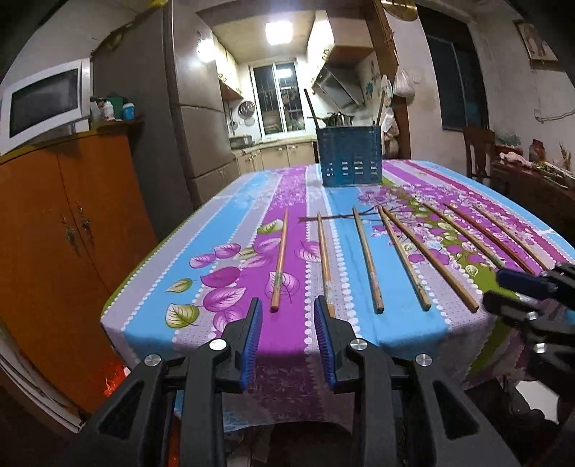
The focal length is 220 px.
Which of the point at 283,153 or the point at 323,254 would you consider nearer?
the point at 323,254

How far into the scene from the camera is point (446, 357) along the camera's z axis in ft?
0.447

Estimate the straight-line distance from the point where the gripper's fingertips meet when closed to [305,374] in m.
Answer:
0.075

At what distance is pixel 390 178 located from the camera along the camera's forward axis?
0.529 meters

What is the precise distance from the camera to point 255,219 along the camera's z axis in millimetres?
389

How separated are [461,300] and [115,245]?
0.960 m

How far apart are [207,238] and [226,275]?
128mm

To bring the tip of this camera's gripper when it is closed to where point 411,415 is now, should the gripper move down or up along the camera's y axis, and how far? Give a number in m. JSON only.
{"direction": "down", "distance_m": 0.021}

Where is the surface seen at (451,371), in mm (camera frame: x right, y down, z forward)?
(160, 123, 143)

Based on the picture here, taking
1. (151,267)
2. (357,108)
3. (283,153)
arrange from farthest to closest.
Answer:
1. (283,153)
2. (357,108)
3. (151,267)

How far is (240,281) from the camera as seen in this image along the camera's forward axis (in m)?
0.235

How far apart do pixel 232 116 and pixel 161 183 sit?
2886 mm

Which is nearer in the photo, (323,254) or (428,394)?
(428,394)

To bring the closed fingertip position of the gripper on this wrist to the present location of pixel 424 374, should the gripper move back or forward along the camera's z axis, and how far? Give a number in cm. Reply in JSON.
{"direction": "back", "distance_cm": 7.6}

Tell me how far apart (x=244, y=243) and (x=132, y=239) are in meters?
0.738

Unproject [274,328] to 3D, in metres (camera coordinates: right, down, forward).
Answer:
(-0.010, 0.068, 0.173)

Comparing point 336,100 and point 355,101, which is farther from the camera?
point 336,100

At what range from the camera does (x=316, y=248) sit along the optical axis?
0.272 m

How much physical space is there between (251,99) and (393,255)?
12.382 feet

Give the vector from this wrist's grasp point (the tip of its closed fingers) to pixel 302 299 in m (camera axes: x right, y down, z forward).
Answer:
(0.014, 0.015, 0.067)

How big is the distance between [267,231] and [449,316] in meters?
0.271

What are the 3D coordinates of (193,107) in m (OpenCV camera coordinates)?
(-0.447, -0.655, 0.839)

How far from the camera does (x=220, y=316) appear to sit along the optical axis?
0.628 ft

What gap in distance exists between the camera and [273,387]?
0.540ft

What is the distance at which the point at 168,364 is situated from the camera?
0.065 m

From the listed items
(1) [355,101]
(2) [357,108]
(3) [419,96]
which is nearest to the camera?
(3) [419,96]

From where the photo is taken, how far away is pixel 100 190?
0.582m
